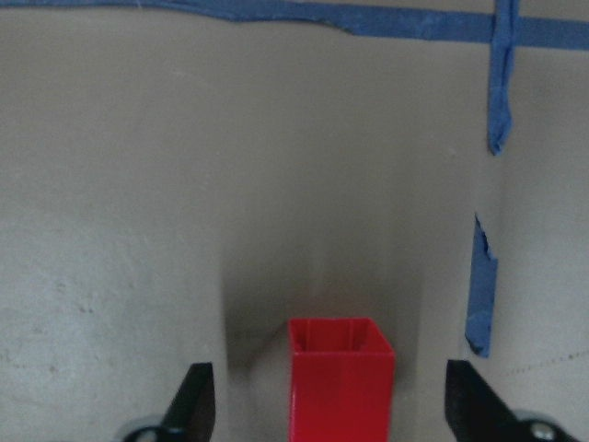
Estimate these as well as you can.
Query: What distance is pixel x=297, y=348 from the camera at?
Result: Around 132mm
Query: From where this photo was taken, how far away is pixel x=292, y=278?
Result: Around 156mm
Query: Checking: how far is pixel x=33, y=351 from my camera right now?
Result: Around 153mm
Query: For this image, determine the depth of pixel x=4, y=128.
Result: Around 142mm
